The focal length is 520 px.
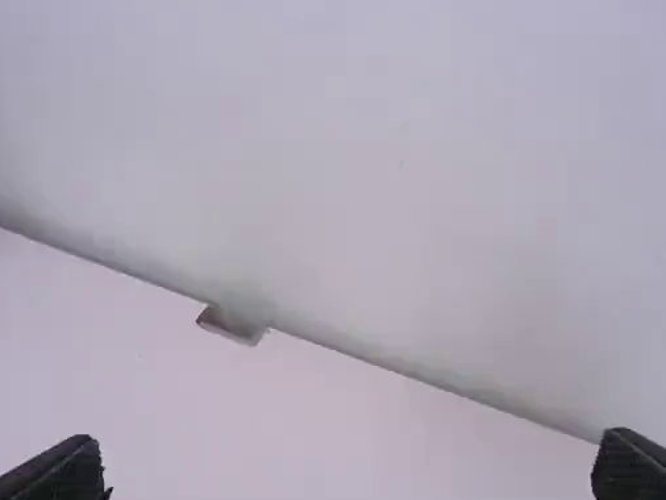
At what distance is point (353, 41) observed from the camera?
36.2 cm

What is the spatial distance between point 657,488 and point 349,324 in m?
0.44

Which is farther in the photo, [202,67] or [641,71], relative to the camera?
[202,67]

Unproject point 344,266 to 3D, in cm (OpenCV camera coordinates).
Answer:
(1.1, 1.5, 47.2)

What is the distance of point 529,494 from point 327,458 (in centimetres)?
17.0

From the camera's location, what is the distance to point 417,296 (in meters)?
0.46

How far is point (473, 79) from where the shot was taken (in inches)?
13.71

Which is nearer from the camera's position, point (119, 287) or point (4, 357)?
point (4, 357)

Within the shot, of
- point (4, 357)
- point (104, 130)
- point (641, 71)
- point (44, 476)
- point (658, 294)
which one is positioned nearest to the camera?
point (44, 476)

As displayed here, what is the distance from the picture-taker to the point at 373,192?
16.58 inches

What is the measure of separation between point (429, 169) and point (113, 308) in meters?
0.33

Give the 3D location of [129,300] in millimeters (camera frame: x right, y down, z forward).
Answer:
(-201, 50, 513)

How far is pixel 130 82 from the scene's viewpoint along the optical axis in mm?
443

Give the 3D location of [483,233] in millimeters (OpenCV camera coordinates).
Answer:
(119, -13, 406)

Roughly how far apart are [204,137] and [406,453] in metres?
0.32

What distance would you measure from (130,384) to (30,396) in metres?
0.07

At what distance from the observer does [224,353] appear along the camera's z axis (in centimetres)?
47.9

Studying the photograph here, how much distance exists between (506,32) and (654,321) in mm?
252

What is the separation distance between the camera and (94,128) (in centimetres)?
48.3

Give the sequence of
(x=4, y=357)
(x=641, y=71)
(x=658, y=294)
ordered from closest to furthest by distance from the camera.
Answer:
(x=641, y=71)
(x=658, y=294)
(x=4, y=357)

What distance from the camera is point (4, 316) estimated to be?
471 millimetres

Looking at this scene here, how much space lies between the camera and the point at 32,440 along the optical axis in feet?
1.25
